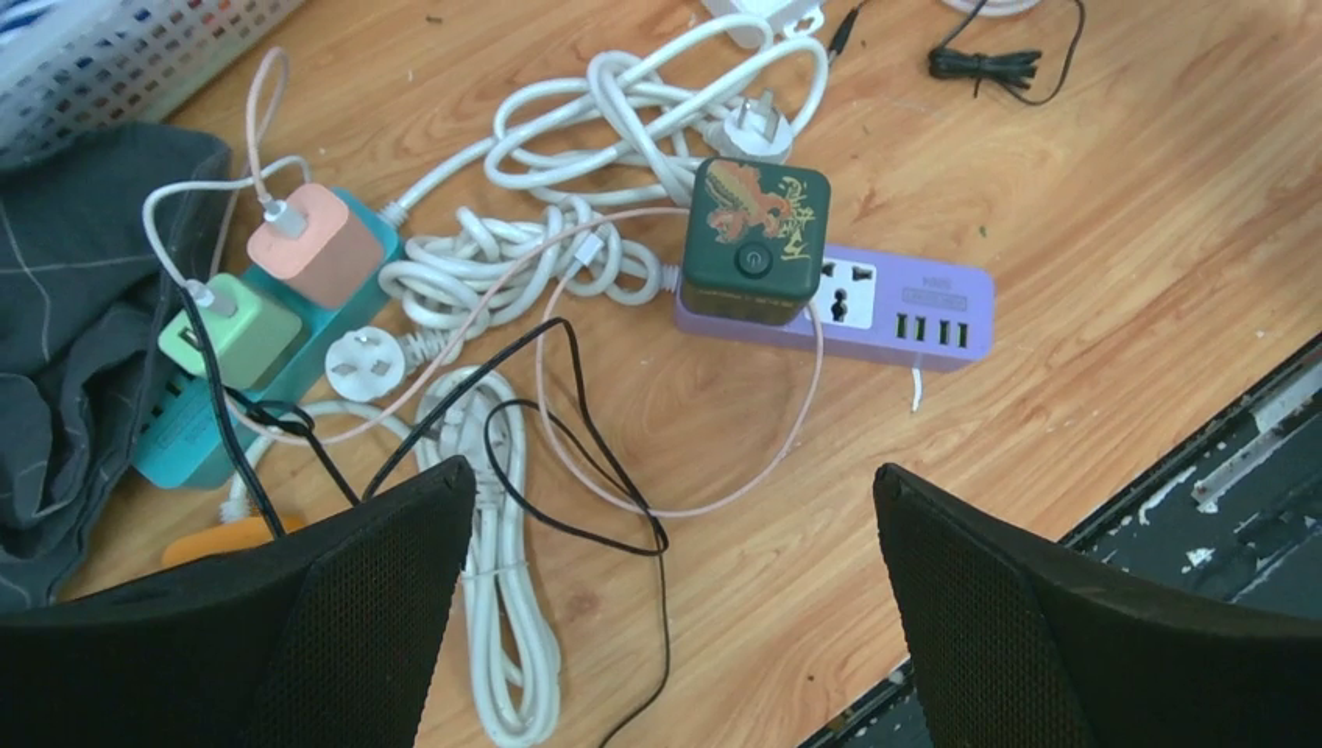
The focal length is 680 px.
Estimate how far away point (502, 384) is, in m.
0.33
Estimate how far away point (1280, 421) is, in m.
0.37
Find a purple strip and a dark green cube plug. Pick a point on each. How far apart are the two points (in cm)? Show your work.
Purple strip: at (914, 307), depth: about 33.5 cm
Dark green cube plug: at (756, 234), depth: about 27.3 cm
Difference in the image plane: about 8.9 cm
Depth difference = 33.5 - 27.3 = 6.2 cm
Total distance = sqrt(difference in the image plane^2 + depth difference^2) = sqrt(8.9^2 + 6.2^2) = 10.8 cm
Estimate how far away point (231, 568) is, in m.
0.08
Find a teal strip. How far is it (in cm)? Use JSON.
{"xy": [180, 430], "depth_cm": 30.4}
